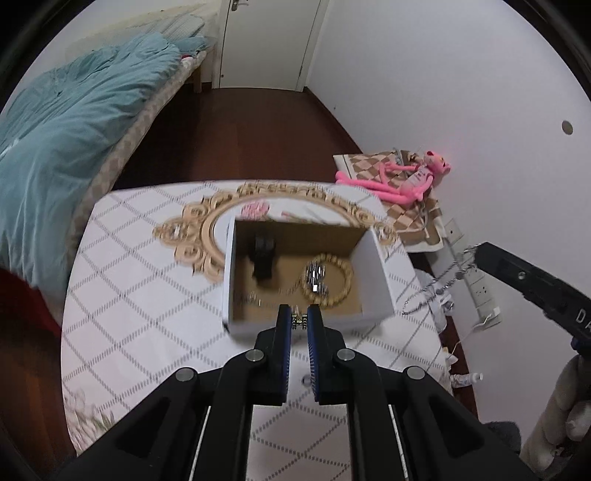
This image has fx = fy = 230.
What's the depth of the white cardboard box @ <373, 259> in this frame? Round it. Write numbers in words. eleven inches
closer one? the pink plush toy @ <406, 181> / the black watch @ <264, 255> the black watch
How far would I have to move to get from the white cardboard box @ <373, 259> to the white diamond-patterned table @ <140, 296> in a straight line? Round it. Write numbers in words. twelve inches
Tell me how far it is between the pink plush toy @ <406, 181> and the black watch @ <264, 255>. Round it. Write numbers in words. thirty-one inches
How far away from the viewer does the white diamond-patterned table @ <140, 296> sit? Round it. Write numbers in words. nine inches
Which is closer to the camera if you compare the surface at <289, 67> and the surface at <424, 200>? the surface at <424, 200>
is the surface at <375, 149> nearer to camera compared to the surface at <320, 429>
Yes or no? no
